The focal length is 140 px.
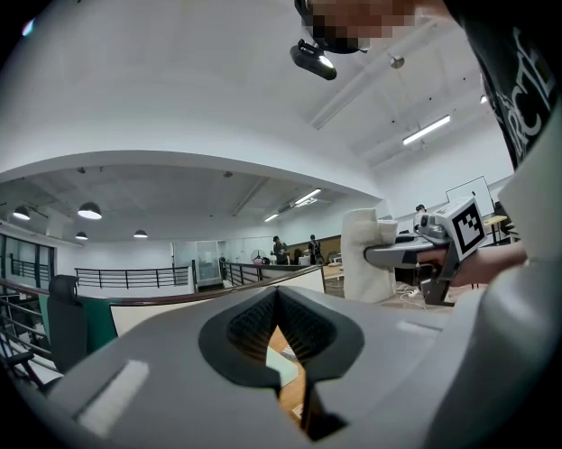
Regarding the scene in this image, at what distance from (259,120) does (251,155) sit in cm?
72.4

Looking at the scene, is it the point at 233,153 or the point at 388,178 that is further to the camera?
the point at 388,178

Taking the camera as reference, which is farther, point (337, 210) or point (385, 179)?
point (337, 210)

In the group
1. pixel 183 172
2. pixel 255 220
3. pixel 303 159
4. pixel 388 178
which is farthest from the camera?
pixel 255 220

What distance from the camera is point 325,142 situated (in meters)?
2.390

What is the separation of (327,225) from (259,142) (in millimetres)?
4454

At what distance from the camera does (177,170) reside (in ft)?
8.965

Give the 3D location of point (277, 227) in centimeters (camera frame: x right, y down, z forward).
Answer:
(-16.7, 14.7, 625.5)

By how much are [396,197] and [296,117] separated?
3.725 meters

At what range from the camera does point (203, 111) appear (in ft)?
3.668

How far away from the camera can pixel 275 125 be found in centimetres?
169.7

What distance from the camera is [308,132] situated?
2.131 m

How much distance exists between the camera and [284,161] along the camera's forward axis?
155.5cm

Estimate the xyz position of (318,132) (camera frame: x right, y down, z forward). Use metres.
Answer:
(0.762, -1.842, 2.372)

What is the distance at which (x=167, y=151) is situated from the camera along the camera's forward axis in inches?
33.37

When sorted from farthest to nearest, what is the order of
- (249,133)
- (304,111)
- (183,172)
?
(183,172), (304,111), (249,133)

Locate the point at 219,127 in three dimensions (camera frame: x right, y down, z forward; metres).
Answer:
(-0.651, -1.028, 1.186)

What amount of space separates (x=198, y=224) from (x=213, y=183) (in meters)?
2.651

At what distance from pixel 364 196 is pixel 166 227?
697.9 centimetres

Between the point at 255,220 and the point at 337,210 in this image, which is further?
the point at 255,220

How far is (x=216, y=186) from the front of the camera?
3.779 meters

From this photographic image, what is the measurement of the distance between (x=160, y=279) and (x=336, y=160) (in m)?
7.937

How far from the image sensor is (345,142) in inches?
119.90
